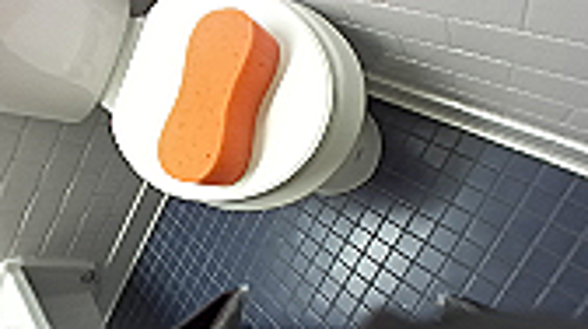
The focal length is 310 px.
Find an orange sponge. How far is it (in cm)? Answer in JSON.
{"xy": [232, 50], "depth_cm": 37.1}
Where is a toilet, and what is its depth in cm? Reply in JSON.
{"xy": [316, 124], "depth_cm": 36.6}
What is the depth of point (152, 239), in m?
1.189
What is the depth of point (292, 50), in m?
0.402
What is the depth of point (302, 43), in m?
0.397
